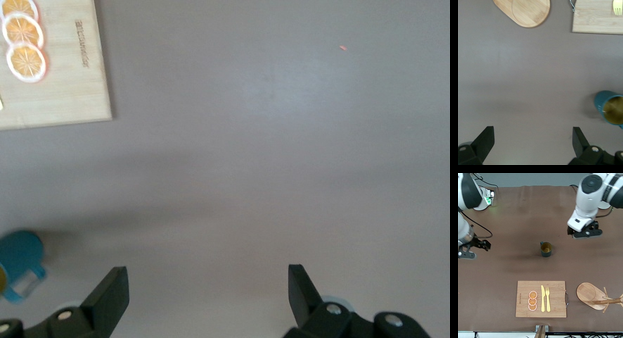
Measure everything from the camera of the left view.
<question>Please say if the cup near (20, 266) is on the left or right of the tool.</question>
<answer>Left, judging by the image.</answer>
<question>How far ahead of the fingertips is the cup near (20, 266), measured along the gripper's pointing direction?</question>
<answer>I'd say 27 centimeters.</answer>
